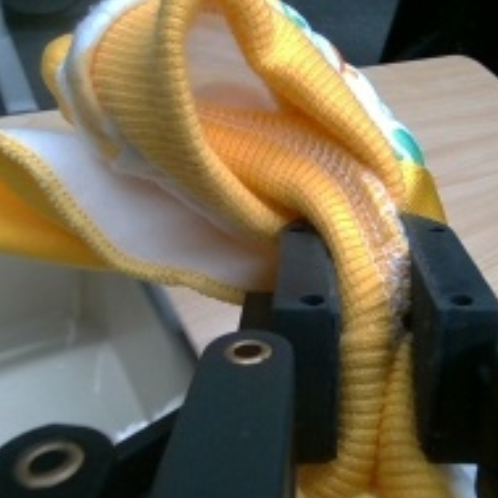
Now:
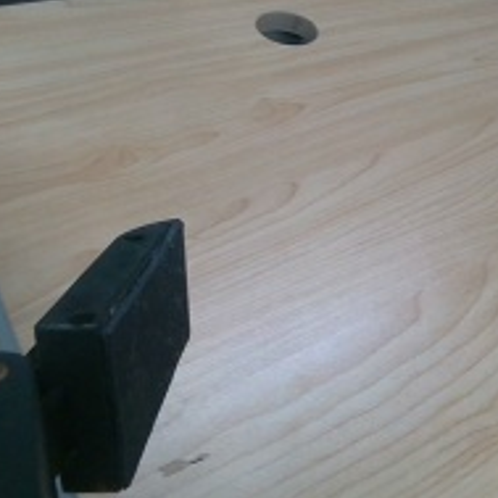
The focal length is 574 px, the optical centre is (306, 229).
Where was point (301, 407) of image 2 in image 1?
hidden
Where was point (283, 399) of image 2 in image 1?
hidden
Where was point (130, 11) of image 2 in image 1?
hidden
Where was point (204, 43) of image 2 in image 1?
hidden
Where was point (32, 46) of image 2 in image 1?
hidden
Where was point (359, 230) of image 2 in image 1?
hidden
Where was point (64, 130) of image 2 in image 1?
hidden
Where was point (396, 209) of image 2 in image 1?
hidden
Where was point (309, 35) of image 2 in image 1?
hidden
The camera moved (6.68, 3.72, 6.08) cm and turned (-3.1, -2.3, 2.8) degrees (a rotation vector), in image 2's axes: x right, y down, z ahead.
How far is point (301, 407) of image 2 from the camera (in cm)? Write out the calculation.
In image 1: hidden, so can't triangulate
Depth by eye ~ 24.8 cm
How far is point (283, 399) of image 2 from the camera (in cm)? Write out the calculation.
In image 1: hidden, so can't triangulate
Depth by eye ~ 24.9 cm
